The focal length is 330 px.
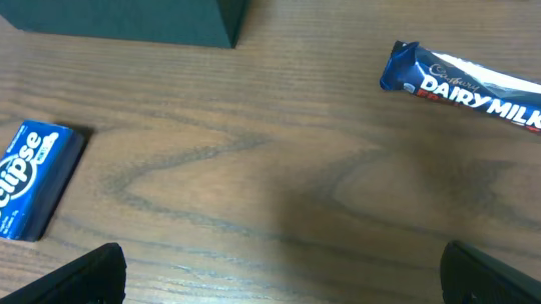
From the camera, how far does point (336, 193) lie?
8.16 inches

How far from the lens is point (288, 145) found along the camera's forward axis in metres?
0.223

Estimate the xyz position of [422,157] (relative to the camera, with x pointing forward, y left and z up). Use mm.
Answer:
(210, -99, -4)

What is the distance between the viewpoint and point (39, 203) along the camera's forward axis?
211 millimetres

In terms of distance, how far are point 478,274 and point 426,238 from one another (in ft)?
0.418

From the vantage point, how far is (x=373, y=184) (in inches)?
8.14

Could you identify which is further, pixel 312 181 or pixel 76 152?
pixel 76 152

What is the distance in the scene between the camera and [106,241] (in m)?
0.212

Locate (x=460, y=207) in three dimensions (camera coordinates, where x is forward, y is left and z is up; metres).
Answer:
(0.195, -0.116, -0.034)

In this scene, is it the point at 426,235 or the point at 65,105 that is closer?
the point at 426,235

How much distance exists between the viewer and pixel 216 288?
0.194m

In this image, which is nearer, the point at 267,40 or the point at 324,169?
the point at 324,169

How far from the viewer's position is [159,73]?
0.846 feet

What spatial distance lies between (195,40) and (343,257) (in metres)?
0.190

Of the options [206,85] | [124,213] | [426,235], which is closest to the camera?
[426,235]

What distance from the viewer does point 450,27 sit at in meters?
0.245

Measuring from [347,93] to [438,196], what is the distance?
0.092 meters

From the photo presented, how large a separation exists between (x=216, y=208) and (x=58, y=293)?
140 mm

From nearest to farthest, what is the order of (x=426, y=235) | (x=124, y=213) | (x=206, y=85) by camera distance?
(x=426, y=235), (x=124, y=213), (x=206, y=85)

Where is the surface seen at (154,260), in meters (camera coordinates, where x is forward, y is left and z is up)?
(0.205, 0.072, -0.068)

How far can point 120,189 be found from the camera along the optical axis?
0.225 meters

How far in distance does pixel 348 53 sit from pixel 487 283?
0.205 m

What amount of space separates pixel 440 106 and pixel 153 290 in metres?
0.222
